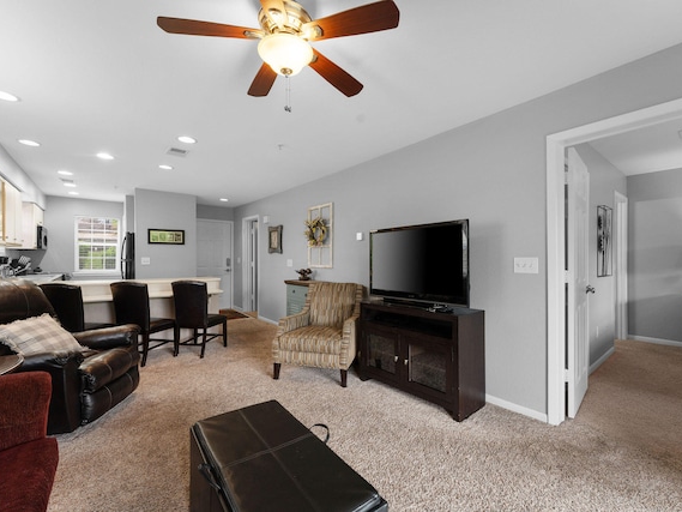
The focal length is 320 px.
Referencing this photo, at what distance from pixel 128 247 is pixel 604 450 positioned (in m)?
6.56

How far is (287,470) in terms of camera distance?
1.11 meters

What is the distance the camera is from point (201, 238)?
7.12m

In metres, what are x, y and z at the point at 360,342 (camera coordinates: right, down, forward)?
(0.20, 0.85, 3.15)

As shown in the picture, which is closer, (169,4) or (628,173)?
(169,4)

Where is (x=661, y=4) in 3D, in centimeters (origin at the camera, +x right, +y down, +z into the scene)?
(151, -119, 146)

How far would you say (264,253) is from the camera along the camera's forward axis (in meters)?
6.22

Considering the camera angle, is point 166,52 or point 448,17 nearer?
point 448,17

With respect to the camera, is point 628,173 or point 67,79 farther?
point 628,173

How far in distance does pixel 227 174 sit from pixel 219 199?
2.05 m

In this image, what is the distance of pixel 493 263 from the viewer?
2607mm

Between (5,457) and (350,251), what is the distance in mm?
3294

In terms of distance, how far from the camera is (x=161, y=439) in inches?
83.7

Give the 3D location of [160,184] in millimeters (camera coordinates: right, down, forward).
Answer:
(-2855, -1141, 5190)

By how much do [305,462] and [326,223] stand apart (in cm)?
360

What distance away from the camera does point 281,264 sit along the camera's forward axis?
5.66m

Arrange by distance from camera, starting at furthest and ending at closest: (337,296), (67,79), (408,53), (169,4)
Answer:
(337,296), (67,79), (408,53), (169,4)

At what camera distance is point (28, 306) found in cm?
254

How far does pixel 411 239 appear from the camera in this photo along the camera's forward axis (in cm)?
287

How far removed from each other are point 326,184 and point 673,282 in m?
4.84

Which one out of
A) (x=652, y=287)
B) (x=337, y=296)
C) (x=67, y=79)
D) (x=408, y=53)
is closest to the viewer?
(x=408, y=53)

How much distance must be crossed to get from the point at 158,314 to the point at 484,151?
438 cm

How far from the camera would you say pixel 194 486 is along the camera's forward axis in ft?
4.49
